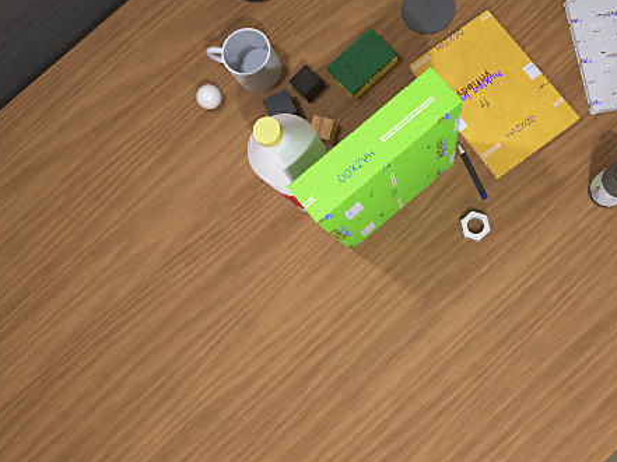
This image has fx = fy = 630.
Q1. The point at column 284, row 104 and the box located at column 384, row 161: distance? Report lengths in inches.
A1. 13.7

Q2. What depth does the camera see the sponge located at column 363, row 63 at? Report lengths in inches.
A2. 37.8

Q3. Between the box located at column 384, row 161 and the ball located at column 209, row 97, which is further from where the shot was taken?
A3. ball

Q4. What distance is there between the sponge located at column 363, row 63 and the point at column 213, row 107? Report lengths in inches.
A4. 9.8

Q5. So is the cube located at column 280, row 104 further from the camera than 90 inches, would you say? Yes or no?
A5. no

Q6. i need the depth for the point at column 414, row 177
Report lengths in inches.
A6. 32.4

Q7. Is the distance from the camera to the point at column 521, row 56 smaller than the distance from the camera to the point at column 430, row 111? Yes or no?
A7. no

